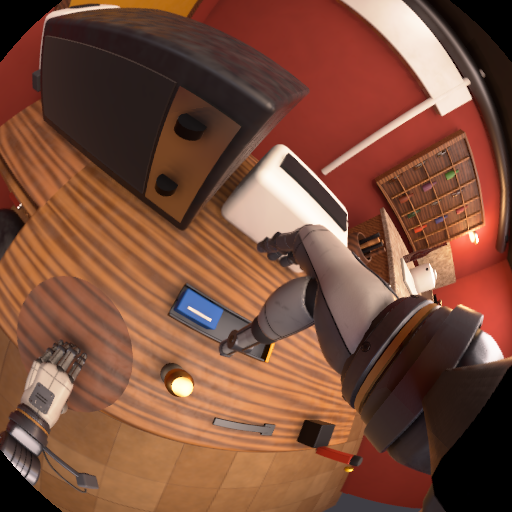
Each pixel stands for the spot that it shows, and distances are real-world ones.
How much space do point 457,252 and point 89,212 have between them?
360.9 cm

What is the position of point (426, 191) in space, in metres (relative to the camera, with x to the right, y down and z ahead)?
(1.781, -0.674, 1.383)

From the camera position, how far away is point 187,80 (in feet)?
0.555

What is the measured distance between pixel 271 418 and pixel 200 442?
0.723ft

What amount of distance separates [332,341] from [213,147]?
0.907 feet

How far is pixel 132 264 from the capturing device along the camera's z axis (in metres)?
0.374

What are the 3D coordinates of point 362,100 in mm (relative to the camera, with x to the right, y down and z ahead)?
(929, -1356, 1115)

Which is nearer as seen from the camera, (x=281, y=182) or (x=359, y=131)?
(x=281, y=182)

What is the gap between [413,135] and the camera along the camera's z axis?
1.119 m

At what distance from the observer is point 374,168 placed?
157.9 centimetres

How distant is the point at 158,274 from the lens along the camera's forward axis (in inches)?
15.91

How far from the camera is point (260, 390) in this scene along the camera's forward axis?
444 mm

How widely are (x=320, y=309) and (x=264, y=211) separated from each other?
40.9 centimetres

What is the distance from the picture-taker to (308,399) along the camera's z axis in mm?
518

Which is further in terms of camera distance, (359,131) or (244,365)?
(359,131)

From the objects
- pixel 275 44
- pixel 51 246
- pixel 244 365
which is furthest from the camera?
pixel 275 44

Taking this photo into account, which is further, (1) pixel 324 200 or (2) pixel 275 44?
(2) pixel 275 44

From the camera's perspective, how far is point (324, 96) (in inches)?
48.29

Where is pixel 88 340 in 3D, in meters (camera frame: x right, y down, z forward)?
(-0.343, 0.173, 0.263)

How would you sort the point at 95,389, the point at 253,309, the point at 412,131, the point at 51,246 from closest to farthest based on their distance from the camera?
the point at 95,389, the point at 51,246, the point at 253,309, the point at 412,131

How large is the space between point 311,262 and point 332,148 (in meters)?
1.985

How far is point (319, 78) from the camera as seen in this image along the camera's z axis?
1.102 meters

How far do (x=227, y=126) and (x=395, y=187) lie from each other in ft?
6.747
